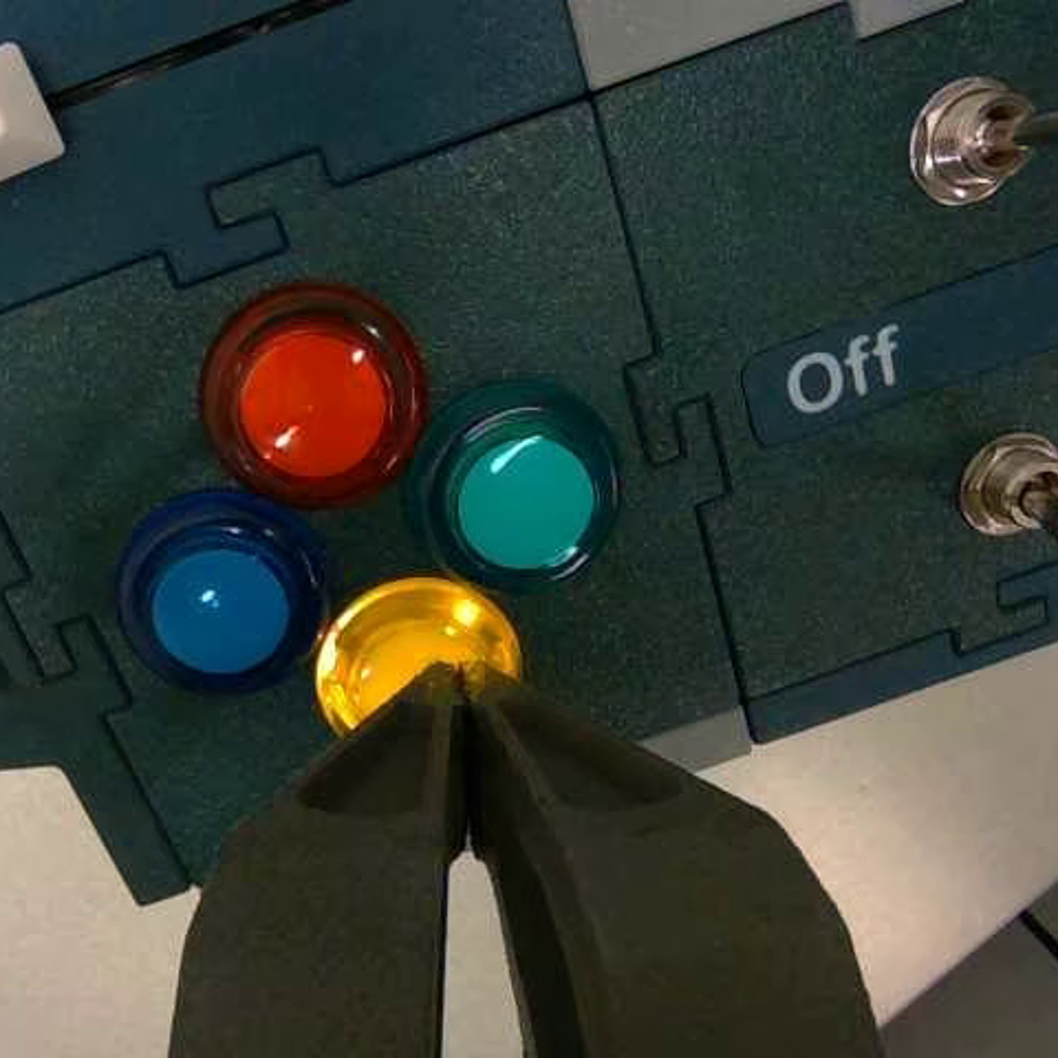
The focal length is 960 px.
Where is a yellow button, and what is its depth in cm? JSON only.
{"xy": [397, 640], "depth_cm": 14.9}
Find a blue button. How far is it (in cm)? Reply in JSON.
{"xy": [221, 602], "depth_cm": 14.1}
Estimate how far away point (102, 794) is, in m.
0.158
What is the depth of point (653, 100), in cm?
13.1
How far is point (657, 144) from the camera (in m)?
0.133
